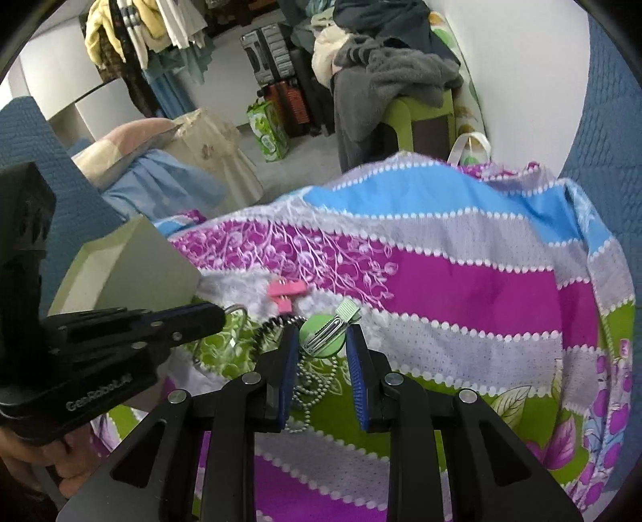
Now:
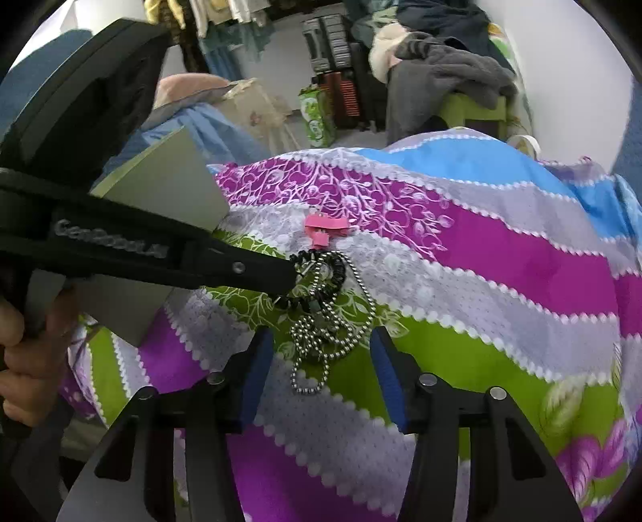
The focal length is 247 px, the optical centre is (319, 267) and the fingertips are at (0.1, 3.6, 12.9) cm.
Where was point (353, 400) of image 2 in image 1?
[331, 434]
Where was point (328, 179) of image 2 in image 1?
[282, 237]
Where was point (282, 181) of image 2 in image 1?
[242, 242]
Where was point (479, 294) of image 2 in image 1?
[422, 336]
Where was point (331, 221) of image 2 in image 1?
[291, 286]
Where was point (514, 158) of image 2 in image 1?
[457, 181]
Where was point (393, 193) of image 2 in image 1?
[342, 247]
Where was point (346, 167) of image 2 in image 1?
[296, 224]
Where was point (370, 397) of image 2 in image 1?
[342, 430]
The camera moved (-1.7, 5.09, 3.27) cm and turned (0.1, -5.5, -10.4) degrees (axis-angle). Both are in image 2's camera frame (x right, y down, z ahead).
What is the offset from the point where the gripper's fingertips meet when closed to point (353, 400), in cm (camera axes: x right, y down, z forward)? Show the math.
Same point in image 1: (331, 434)
Lens distortion: too large to triangulate
Estimated depth: about 11.3 cm
Right of the camera: about 1.7 cm
Down from the camera: about 6.8 cm
Offset = (right, down, depth) - fingertips = (1.7, 6.8, 11.3) - (0.1, 3.6, 12.9) = (1.6, 3.2, -1.6) cm
Is that point where the fingertips would close? no
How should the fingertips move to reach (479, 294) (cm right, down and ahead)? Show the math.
Same point in image 1: (422, 336)
Lens distortion: too large to triangulate
Estimated depth: about 13.2 cm
Right of the camera: about 10.2 cm
Down from the camera: about 1.7 cm
Offset = (right, down, depth) - fingertips = (10.2, 1.7, 13.2) - (0.1, 3.6, 12.9) = (10.1, -1.9, 0.3) cm
Is that point where the fingertips would close? no
